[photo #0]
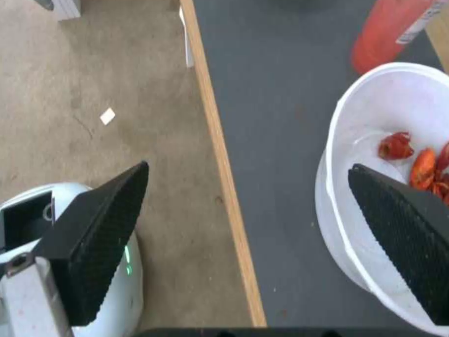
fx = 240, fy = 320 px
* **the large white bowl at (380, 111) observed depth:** 345 mm
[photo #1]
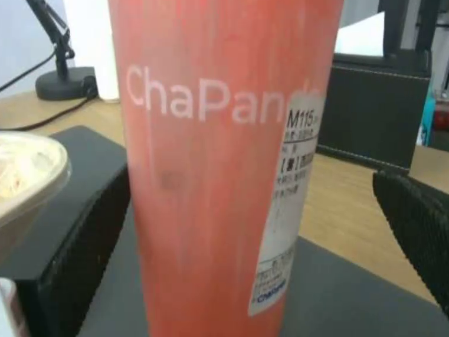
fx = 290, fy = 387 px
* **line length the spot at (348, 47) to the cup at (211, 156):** 375 mm
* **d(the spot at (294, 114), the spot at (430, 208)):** 51 mm
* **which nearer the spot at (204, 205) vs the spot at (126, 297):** the spot at (204, 205)
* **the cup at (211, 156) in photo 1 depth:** 79 mm
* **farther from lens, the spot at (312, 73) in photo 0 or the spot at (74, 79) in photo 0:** the spot at (74, 79) in photo 0
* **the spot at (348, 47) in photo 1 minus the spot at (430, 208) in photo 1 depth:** 300 mm
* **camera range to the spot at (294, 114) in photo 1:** 81 mm
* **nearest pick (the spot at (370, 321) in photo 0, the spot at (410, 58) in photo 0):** the spot at (370, 321) in photo 0
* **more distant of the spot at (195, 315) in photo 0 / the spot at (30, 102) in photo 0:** the spot at (30, 102) in photo 0
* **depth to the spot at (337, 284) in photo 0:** 322 mm
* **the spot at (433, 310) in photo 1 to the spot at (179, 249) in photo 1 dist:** 198 mm
